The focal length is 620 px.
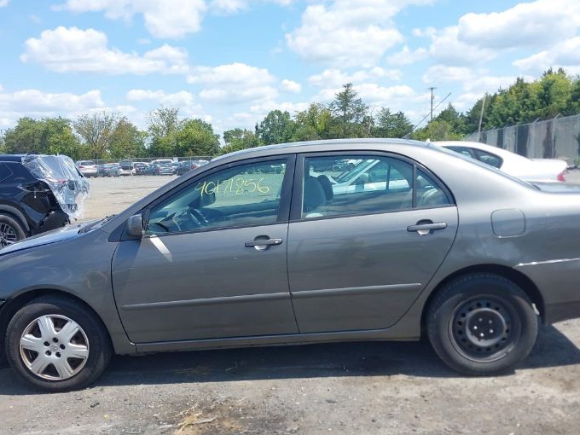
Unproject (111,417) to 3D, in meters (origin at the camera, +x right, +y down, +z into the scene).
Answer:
(-1.19, 1.33, 4.10)

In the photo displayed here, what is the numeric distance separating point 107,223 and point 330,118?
2958 cm

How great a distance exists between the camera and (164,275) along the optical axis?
4.38 meters

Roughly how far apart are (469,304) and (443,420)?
0.90 m

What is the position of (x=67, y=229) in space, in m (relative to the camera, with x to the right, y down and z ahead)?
(-1.91, 0.10, 5.35)

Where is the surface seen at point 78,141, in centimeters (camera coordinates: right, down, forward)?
(-2589, -936, 7650)

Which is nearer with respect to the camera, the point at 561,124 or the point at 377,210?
the point at 377,210

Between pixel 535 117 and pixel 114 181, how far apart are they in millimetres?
33271

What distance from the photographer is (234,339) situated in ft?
14.6

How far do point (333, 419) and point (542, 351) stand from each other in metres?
1.95

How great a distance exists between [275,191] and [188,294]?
3.21 ft

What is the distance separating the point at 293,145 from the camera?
470cm

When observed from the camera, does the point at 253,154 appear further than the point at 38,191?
No

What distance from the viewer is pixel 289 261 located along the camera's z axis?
430 cm

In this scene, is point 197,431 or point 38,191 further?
point 38,191

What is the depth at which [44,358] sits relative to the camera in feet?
14.8

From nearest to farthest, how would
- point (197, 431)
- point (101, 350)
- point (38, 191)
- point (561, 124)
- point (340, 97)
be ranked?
point (197, 431), point (101, 350), point (38, 191), point (561, 124), point (340, 97)

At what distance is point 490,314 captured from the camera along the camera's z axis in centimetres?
431

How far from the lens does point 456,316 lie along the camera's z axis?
432cm

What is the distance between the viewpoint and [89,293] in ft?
14.6

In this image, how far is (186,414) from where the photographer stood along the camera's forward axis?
4.05 meters

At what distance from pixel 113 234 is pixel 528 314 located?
301 cm

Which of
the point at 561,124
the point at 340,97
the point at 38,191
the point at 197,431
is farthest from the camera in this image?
the point at 340,97
